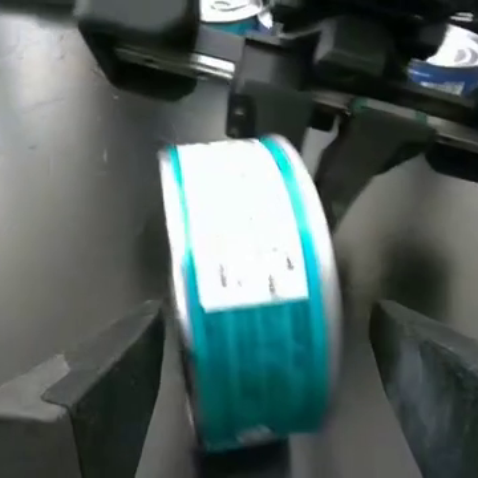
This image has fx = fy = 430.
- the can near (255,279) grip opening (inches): 1.5
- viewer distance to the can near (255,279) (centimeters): 9.7
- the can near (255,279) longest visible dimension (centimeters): 7.9
